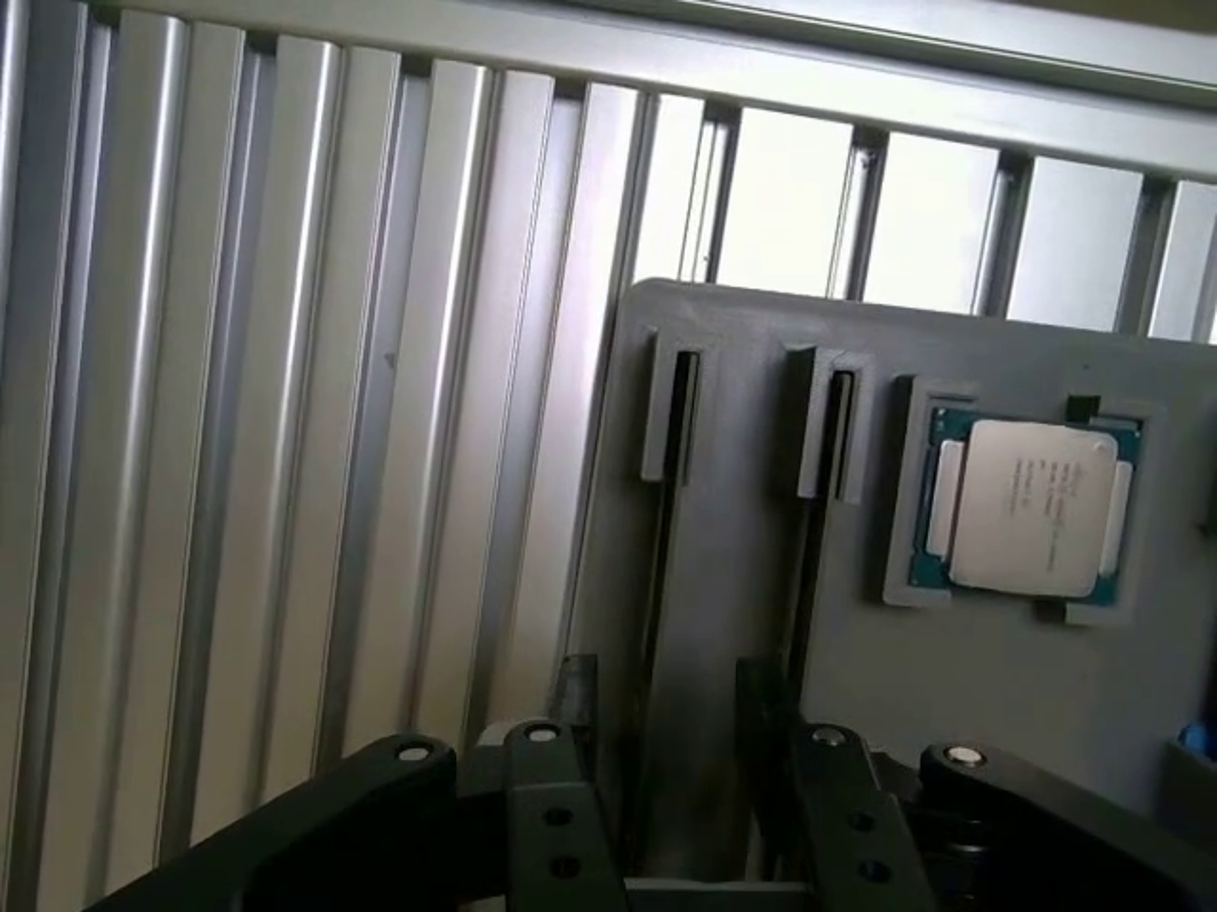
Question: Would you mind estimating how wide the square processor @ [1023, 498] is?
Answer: 2.0 inches

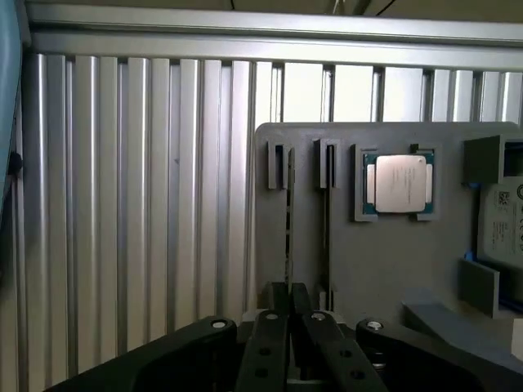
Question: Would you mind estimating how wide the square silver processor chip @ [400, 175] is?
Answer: 1.5 inches

